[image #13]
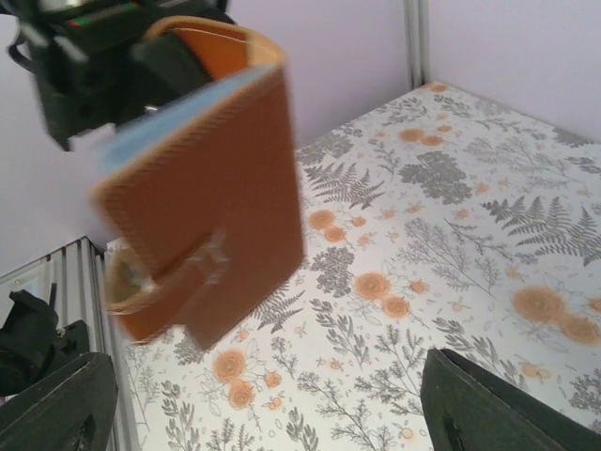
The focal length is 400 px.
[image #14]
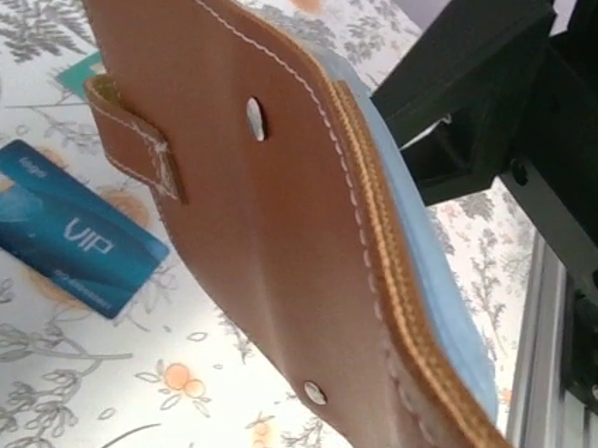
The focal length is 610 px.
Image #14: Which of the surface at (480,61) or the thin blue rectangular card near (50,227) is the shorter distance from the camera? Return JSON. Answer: {"result": "surface at (480,61)"}
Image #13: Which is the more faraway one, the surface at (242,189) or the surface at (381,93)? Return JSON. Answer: {"result": "surface at (381,93)"}
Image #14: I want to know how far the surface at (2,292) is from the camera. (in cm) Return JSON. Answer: {"result_cm": 27.2}
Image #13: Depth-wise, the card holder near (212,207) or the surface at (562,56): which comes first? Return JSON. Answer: {"result": "card holder near (212,207)"}
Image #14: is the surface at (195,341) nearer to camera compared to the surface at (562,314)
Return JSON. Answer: {"result": true}
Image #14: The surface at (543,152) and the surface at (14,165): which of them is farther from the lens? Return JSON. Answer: {"result": "surface at (14,165)"}
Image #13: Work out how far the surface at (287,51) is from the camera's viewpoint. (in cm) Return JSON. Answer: {"result_cm": 70.0}
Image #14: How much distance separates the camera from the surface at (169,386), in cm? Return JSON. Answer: {"result_cm": 28.4}
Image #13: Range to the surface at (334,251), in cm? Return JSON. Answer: {"result_cm": 55.7}
